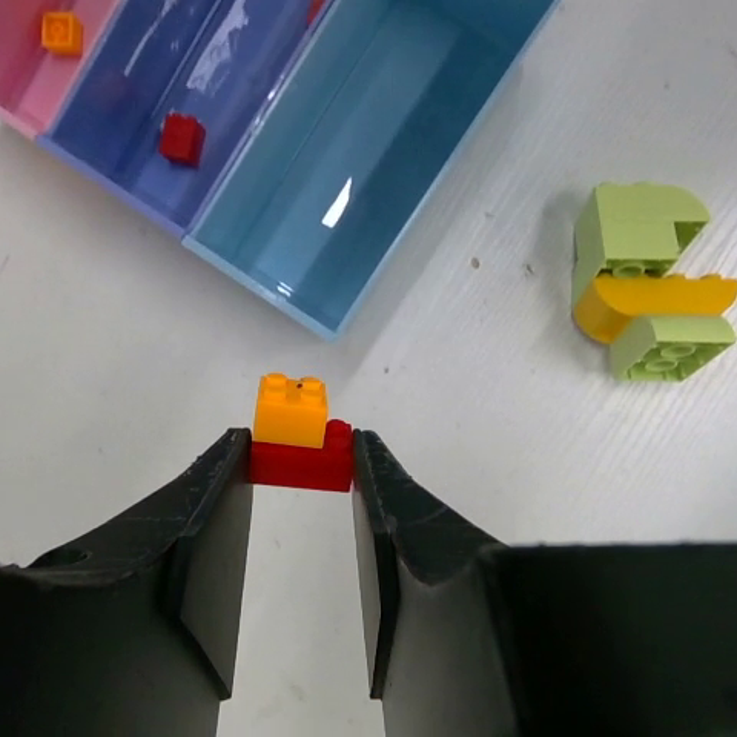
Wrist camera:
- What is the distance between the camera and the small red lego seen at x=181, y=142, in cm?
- 29.6 centimetres
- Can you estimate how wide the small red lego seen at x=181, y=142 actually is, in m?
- 0.020 metres
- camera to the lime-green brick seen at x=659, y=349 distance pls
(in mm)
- 261 millimetres
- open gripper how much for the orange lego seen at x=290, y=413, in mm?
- 16 millimetres
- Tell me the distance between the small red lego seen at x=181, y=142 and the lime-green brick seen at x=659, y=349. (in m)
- 0.243 metres
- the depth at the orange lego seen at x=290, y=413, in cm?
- 13.3 centimetres
